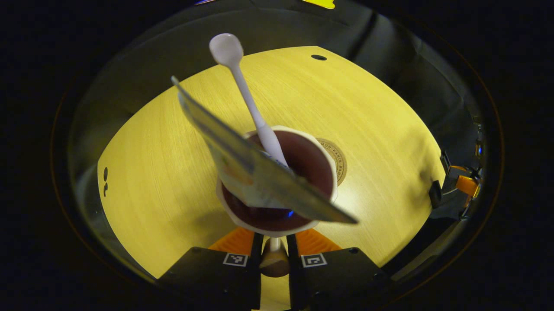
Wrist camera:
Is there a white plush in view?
Nope
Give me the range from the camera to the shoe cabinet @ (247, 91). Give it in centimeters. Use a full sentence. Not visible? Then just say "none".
none
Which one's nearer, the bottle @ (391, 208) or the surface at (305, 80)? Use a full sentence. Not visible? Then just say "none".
none
